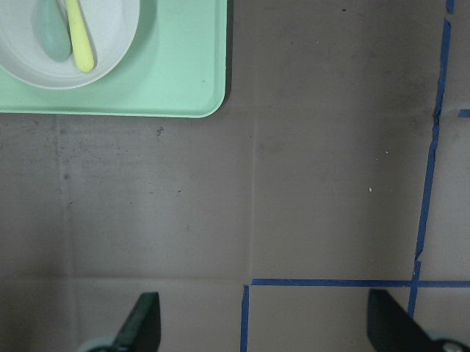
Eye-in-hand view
Operator: Alignment to the plate at (111, 20), two components please: lateral and vertical. Use centimetres.
Robot: left: 16.2 / up: 21.8
Operator: Would a 18 centimetres advance of the TCP along its approach vector fall short of the plate at (111, 20)?
Robot: yes
